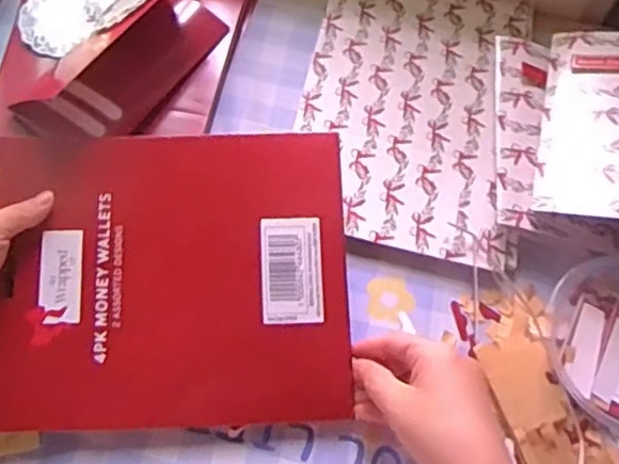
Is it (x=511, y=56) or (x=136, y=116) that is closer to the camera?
(x=136, y=116)

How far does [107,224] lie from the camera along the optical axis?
454 mm

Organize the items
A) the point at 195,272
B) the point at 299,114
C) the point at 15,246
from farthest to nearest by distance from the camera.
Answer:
the point at 299,114, the point at 195,272, the point at 15,246

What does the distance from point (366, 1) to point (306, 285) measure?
0.931 feet

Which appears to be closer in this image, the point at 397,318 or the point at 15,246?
the point at 15,246

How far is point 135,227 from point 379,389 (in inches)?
7.65

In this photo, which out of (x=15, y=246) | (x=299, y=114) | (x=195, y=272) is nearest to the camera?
(x=15, y=246)

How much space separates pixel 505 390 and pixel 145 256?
0.850ft

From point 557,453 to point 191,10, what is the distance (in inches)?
18.58

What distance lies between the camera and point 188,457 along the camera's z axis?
442 mm

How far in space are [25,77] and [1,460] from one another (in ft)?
0.933

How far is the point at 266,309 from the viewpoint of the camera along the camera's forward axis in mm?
452

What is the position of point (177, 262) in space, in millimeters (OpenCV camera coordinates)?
(-93, 22, 473)

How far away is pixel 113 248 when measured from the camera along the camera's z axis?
1.474ft

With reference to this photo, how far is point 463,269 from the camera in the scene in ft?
1.654

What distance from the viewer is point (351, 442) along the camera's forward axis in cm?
45.8

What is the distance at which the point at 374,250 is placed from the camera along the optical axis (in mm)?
505

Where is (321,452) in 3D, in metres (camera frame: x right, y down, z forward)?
(0.007, 0.143, 0.452)

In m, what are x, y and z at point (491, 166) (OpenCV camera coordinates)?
(0.141, -0.051, 0.535)

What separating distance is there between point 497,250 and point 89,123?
1.027ft

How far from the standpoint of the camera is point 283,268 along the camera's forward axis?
1.495ft

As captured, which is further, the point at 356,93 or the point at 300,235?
the point at 356,93

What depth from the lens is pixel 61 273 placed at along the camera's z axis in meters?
0.440
